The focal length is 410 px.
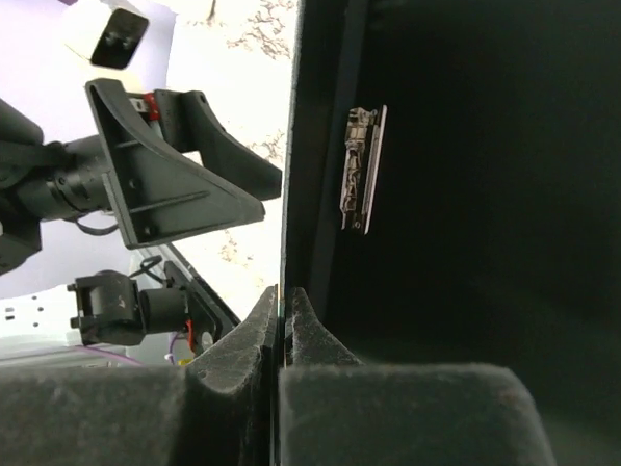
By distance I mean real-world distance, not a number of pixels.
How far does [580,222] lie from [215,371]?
20.5 centimetres

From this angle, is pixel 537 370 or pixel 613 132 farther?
pixel 537 370

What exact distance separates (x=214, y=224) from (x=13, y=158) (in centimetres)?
14.8

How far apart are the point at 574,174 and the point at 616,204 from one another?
0.024m

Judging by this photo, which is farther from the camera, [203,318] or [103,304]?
[203,318]

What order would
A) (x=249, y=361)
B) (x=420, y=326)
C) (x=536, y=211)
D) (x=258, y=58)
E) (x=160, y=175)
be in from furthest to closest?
(x=258, y=58)
(x=420, y=326)
(x=160, y=175)
(x=536, y=211)
(x=249, y=361)

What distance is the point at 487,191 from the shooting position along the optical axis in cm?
24.1

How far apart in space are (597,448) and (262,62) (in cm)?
43.4

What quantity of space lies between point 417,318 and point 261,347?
0.212m

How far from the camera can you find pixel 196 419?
4.0 centimetres

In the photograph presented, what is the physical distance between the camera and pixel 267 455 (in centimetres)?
7.3

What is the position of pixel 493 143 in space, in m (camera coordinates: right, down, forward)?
(0.106, -0.052, 0.237)

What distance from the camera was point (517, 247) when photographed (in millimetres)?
228

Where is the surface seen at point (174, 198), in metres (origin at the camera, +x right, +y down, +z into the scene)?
(-0.083, -0.021, 0.247)

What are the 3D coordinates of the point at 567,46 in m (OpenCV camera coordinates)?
(0.131, -0.096, 0.210)

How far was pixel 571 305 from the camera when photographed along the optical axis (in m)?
0.209

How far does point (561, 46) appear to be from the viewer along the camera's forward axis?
212mm

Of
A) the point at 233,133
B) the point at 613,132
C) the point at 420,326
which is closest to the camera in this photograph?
the point at 613,132

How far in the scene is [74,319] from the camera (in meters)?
0.464

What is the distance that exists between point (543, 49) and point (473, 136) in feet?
0.181

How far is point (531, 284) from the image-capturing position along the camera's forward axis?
8.80 inches

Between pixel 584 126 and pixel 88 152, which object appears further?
pixel 88 152

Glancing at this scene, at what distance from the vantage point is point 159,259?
63.3 centimetres
